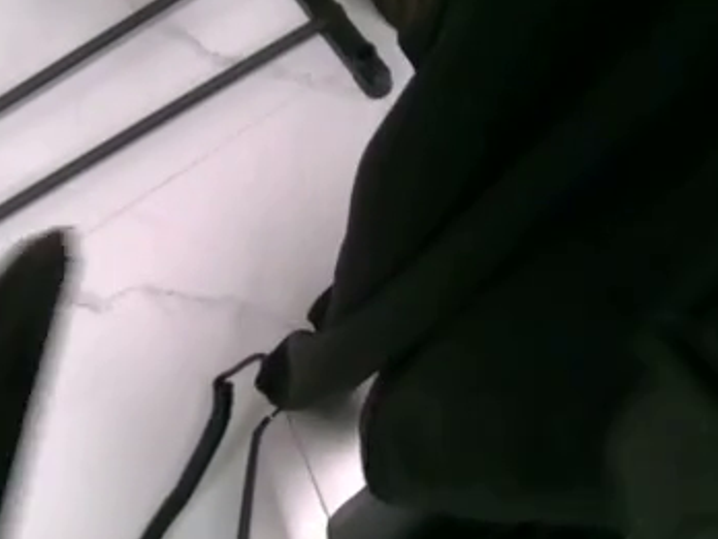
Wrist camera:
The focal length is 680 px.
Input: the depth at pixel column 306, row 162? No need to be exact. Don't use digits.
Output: ninety centimetres
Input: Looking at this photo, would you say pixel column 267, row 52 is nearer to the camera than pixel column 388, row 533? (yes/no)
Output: no
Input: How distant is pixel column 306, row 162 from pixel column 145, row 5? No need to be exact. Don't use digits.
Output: thirty-six centimetres
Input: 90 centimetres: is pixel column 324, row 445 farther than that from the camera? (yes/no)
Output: no
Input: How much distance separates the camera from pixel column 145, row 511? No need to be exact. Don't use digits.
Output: seventy-five centimetres
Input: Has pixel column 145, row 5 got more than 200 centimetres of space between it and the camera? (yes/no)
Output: no
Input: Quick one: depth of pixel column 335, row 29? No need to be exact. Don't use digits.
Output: ninety-three centimetres
